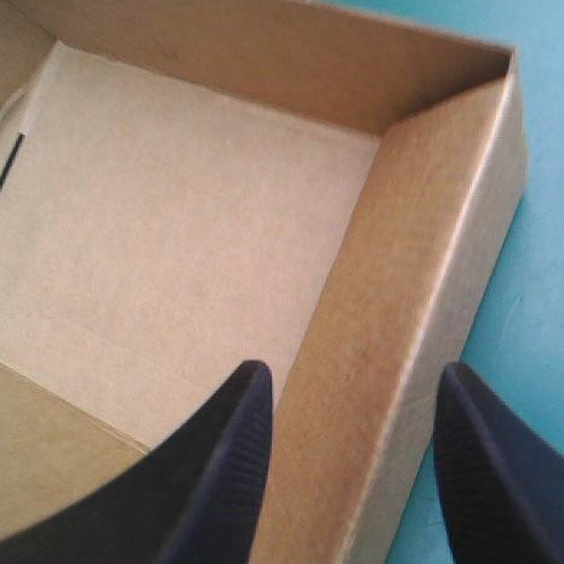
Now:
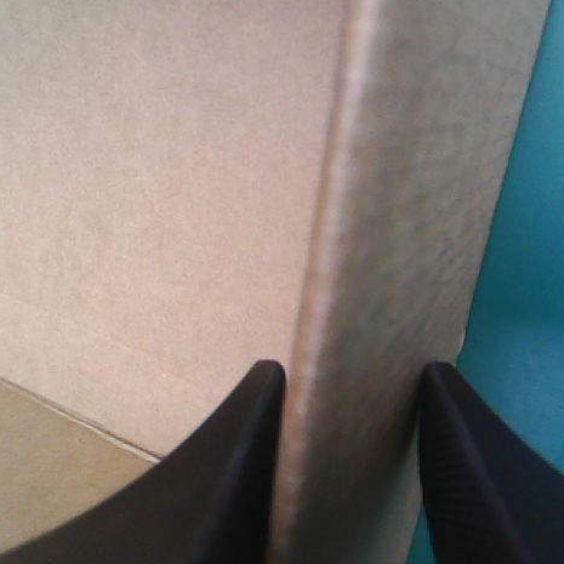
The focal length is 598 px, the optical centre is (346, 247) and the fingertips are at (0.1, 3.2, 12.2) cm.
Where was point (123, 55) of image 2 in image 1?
[253, 184]
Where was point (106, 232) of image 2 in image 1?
[203, 296]
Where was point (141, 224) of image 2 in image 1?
[233, 293]
